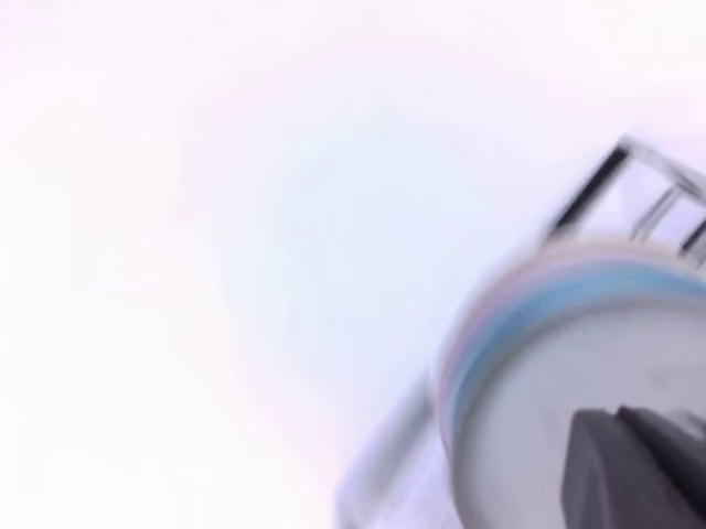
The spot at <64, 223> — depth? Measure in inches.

Close to 17.6in.

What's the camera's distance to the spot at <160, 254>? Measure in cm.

I'd say 44.4cm.

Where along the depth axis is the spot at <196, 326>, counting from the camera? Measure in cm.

Depth: 44.4cm.

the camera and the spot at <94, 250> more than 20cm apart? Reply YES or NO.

YES.

